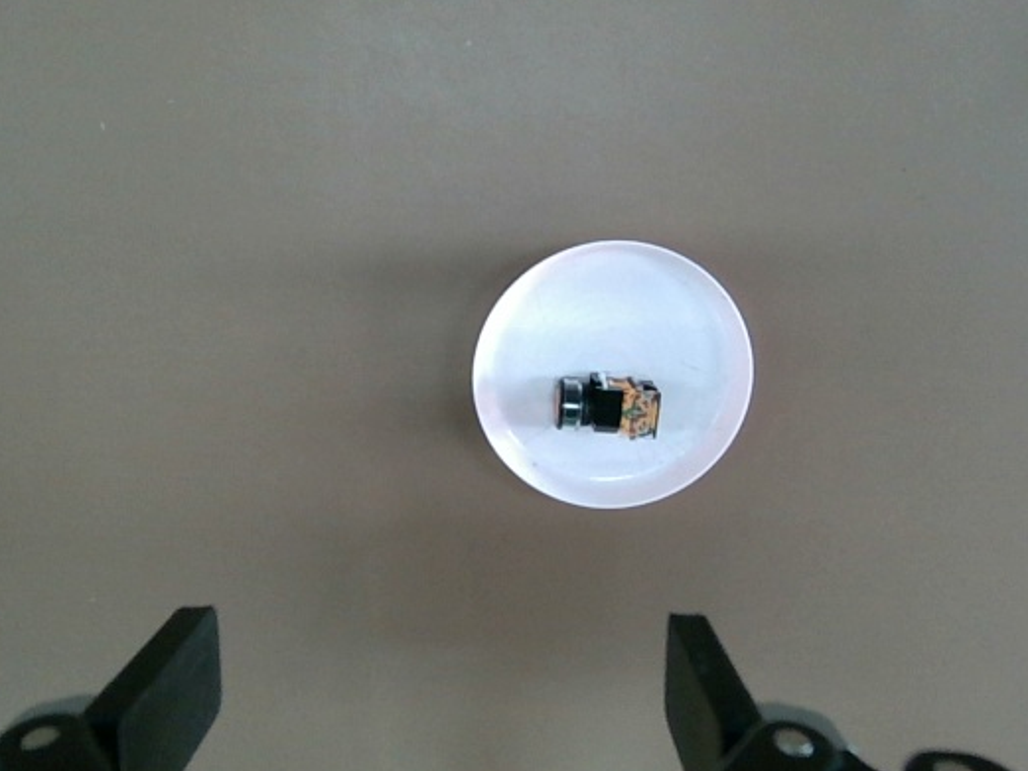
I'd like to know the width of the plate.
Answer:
18.6 cm
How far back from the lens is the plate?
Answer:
51.2 cm
